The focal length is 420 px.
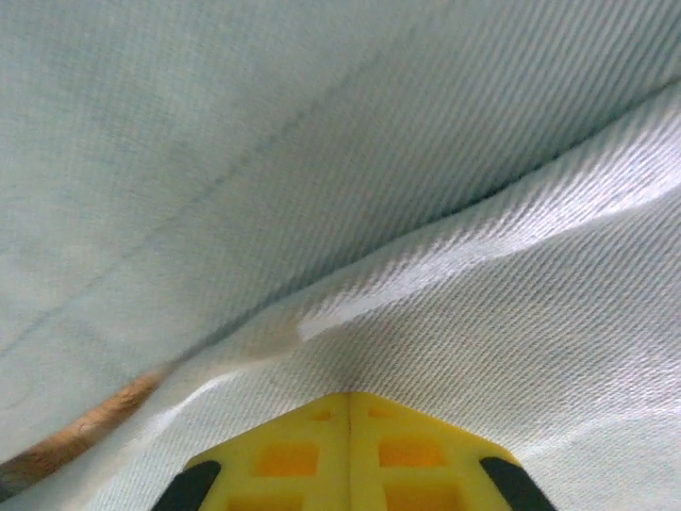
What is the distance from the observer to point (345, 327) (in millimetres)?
87

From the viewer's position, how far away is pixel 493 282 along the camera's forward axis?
7.9cm

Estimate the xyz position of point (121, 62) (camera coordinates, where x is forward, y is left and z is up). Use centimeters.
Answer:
(6.1, 3.3, 2.9)

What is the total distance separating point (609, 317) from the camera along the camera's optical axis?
8.1 cm

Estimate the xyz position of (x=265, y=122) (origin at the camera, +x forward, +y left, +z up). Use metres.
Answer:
(0.065, 0.012, 0.021)

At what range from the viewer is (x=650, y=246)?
0.238ft

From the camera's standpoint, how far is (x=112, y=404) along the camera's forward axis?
0.105m

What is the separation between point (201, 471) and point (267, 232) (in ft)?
0.129

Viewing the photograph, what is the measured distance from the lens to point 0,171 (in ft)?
0.236

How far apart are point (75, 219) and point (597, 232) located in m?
0.094

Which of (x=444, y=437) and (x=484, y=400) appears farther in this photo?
(x=484, y=400)

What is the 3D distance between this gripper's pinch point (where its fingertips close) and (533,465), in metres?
0.055

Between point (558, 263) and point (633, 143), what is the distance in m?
0.023

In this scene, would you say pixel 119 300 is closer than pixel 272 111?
No

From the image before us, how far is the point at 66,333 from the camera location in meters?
0.092

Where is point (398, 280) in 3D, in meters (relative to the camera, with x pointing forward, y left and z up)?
(0.079, -0.010, -0.005)

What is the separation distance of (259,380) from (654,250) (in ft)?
0.276

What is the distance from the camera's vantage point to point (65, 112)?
0.066m

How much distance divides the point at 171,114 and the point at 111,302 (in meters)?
0.044

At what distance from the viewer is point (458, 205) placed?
0.071 meters

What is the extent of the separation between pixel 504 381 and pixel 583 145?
0.054 metres

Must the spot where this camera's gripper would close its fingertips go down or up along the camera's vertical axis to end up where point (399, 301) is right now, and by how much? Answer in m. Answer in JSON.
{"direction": "up", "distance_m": 0.026}

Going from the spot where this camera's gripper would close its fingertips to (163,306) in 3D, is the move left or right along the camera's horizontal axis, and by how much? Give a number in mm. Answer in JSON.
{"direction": "left", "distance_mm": 39}

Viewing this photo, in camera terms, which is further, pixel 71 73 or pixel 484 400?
pixel 484 400

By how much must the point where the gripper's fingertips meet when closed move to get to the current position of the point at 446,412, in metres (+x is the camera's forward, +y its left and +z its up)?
(0.006, -0.023, -0.002)
